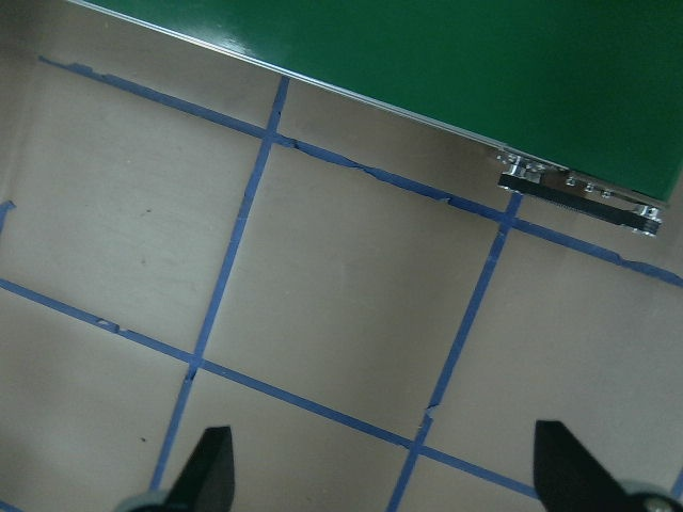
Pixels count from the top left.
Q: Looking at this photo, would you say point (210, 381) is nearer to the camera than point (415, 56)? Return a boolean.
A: false
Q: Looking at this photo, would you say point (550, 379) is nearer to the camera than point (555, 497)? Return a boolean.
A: false
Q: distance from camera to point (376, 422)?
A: 494 millimeters
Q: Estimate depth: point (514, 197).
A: 456 millimeters
